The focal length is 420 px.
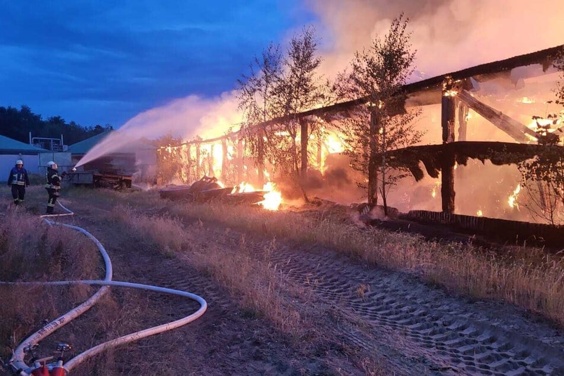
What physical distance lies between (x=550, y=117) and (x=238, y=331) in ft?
19.8

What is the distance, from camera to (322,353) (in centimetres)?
360

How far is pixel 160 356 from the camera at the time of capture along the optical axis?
3.47 m

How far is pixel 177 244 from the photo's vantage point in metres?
7.93

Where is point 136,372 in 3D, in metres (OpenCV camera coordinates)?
(-1.12, 1.42, 3.19)

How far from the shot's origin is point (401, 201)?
13477mm

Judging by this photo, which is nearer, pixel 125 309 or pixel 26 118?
pixel 125 309

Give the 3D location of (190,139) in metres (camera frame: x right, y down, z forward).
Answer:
(-6.54, -3.46, 29.77)

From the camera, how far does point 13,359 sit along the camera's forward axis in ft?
10.0

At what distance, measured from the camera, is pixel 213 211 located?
1207 centimetres

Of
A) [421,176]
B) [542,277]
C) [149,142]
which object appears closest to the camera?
[542,277]

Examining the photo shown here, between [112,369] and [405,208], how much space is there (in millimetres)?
11302

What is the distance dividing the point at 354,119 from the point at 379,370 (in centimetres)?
913

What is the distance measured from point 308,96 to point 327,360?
39.7ft

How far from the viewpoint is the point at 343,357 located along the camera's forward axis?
3539mm

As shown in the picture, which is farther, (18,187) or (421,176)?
(18,187)

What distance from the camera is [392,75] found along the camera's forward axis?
1073 cm

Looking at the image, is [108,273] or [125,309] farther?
[108,273]

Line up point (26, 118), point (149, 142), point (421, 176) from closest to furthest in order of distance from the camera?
point (421, 176)
point (149, 142)
point (26, 118)

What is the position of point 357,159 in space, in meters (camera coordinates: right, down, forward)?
(2.09, -0.80, 11.52)

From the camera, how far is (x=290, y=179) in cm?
1647

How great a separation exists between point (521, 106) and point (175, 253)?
946cm

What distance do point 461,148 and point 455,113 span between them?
143 centimetres
